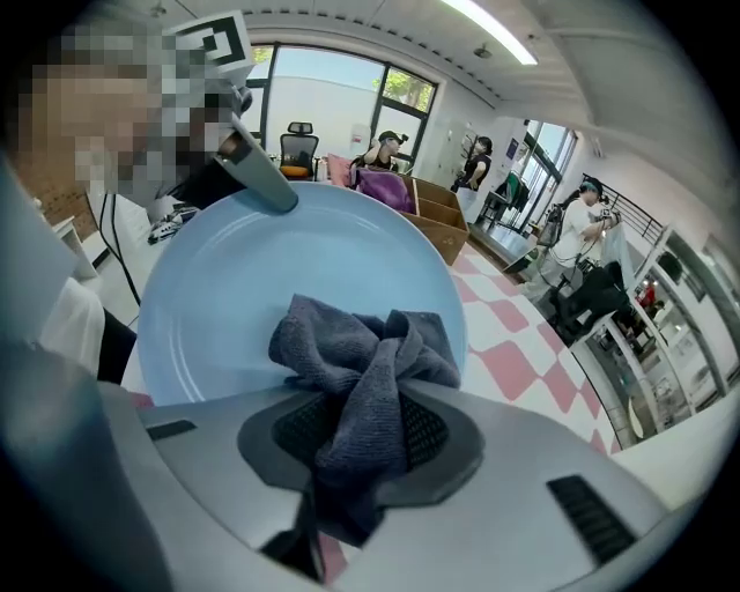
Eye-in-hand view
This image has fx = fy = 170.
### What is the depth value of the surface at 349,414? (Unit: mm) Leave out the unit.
75

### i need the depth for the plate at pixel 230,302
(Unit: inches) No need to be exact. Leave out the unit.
5

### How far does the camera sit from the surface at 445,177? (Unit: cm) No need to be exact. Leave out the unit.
239

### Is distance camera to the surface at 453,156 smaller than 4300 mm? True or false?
true

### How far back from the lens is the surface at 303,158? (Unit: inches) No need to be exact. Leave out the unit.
76

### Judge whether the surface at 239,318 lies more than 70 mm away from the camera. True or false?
true

